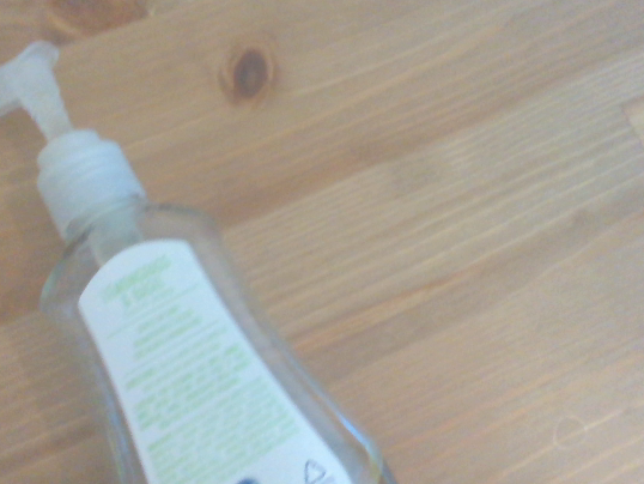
What distance separates point (172, 131) from the camera? (Unit: meters)
0.240 m
Depth estimate for point (635, 455), please. (Unit: meters)
0.237 m
Tell me whether point (18, 348) is closer to the camera than point (336, 122). Yes or no?
yes
